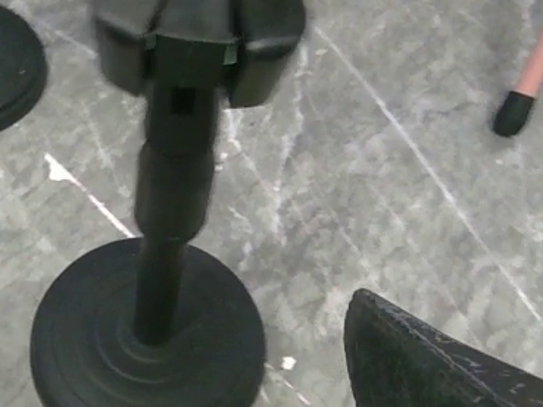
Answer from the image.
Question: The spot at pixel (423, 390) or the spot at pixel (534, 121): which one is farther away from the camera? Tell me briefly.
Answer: The spot at pixel (534, 121) is deeper.

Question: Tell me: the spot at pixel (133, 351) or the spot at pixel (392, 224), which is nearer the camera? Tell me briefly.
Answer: It looks like the spot at pixel (133, 351) is nearer.

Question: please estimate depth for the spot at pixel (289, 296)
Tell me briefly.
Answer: I'd estimate 0.330 meters.

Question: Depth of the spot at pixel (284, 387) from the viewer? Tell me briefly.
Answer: Roughly 0.300 meters from the viewpoint.

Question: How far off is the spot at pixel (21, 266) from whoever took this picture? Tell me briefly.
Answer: Maybe 0.305 meters.

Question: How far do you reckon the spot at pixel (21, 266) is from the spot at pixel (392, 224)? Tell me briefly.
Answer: Just about 0.205 meters.

